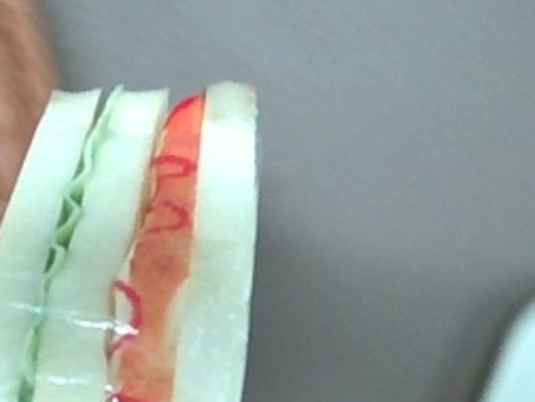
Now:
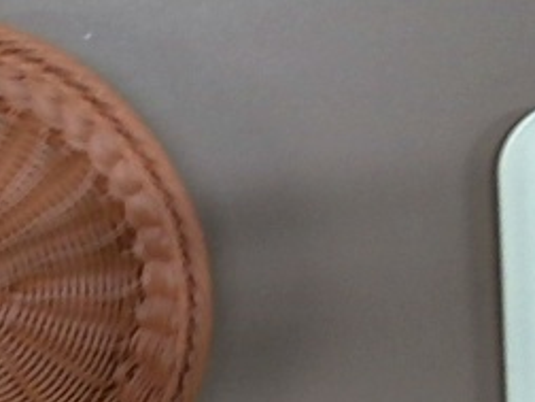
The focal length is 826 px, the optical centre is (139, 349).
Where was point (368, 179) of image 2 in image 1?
[335, 271]
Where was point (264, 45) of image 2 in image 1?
[274, 23]
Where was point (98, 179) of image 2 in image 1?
out of view
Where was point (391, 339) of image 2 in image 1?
out of view
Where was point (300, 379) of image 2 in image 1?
out of view
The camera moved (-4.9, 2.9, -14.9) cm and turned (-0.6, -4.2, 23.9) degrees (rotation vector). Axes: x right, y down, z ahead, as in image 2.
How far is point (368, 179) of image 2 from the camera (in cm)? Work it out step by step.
Same point in image 1: (335, 271)
Lens distortion: small
Without the rotation = (335, 271) rotated by (0.6, 4.2, -23.9) degrees = (347, 174)
Parallax in x = 347 − 368 = -21 px
Pixels from centre = 347 − 139 = 208 px
Depth = (focal length × move right − pixels from centre × move ahead) / parallax = (826 × (-4.9) − 208 × (-14.9)) / (-21) = (-4047.4 − (-3099.2)) / (-21) = -948.2 / (-21) = 45.2 cm
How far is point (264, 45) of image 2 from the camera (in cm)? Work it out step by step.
Same point in image 1: (274, 23)
Lens distortion: small
Without the rotation = (274, 23) rotated by (0.6, 4.2, -23.9) degrees = (188, -29)
Parallax in x = 188 − 264 = -76 px
Pixels from centre = 188 − 139 = 49 px
Depth = (focal length × move right − pixels from centre × move ahead) / parallax = (826 × (-4.9) − 49 × (-14.9)) / (-76) = (-4047.4 − (-730.1)) / (-76) = -3317.3 / (-76) = 43.6 cm
